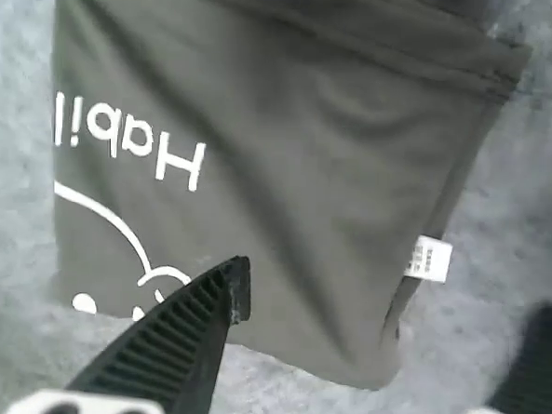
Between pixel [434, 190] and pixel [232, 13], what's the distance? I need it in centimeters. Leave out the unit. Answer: 10.9
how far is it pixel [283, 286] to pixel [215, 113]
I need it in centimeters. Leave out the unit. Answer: 8.7
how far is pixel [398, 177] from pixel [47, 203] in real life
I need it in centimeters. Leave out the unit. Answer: 15.9
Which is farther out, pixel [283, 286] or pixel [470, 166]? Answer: pixel [283, 286]
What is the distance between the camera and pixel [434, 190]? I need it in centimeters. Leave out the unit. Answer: 17.8
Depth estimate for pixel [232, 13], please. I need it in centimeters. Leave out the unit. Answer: 16.0
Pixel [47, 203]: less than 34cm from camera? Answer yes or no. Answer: yes
